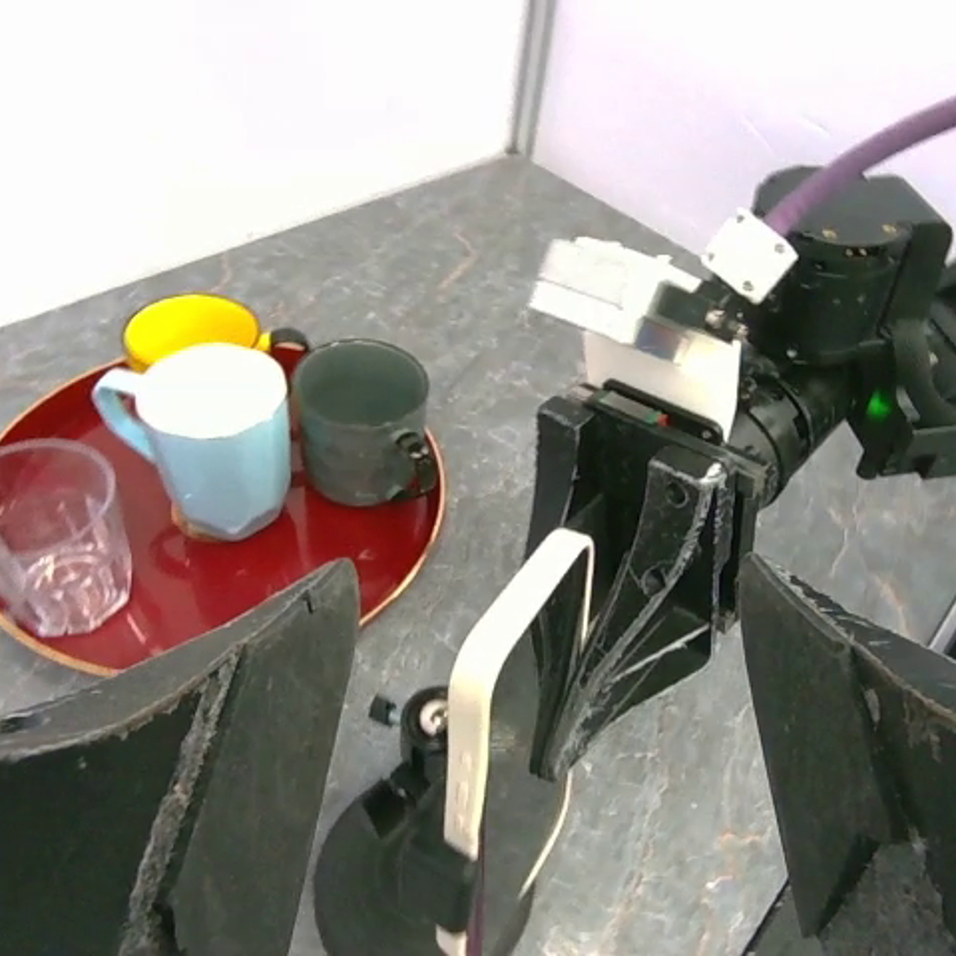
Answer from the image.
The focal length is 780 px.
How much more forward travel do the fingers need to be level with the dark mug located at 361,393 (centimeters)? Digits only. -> 32.5
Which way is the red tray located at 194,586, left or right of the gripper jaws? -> left
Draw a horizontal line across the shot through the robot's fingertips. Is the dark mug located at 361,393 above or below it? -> above
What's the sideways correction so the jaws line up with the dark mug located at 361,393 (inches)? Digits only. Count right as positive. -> -5.4
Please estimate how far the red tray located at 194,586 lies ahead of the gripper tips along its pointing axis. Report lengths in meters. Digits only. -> 0.184
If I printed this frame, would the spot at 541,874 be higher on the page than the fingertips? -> no
